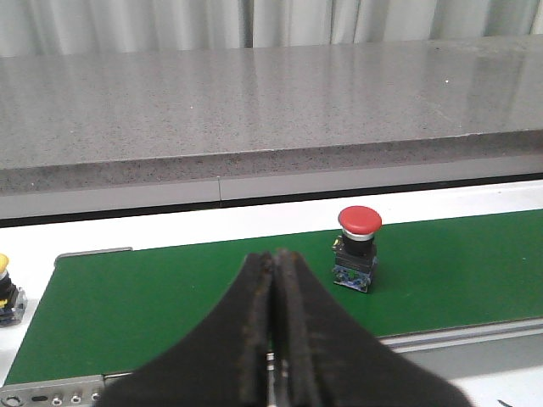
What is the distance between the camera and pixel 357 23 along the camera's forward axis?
1.143 metres

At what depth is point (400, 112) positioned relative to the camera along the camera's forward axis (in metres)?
0.698

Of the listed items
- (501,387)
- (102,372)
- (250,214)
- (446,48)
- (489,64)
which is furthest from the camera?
(446,48)

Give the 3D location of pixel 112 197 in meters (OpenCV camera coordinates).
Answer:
(-0.232, 0.019, 0.607)

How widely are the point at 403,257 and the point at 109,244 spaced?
14.88 inches

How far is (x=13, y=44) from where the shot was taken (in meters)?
1.045

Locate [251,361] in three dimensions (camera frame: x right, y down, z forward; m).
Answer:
(-0.003, 0.028, 0.066)

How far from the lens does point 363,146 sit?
0.606 meters

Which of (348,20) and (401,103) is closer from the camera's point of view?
(401,103)

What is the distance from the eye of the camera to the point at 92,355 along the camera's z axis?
1.104 ft

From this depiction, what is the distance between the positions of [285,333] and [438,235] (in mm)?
411

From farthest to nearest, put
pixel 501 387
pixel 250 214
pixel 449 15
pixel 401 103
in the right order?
pixel 449 15
pixel 401 103
pixel 250 214
pixel 501 387

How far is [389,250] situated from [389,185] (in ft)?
0.793

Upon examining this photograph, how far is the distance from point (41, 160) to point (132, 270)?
255 millimetres

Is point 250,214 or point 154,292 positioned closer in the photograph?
point 154,292

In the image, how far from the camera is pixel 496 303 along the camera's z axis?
14.62 inches

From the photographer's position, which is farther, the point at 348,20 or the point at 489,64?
the point at 348,20

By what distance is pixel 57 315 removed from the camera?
1.222 ft

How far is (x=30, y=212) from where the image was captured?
0.603 metres

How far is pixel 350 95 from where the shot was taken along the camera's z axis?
2.554 ft

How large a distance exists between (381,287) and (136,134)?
17.11 inches

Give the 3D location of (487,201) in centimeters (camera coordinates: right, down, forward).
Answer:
(32.7, 2.5, 63.7)

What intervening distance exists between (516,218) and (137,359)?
1.394 feet
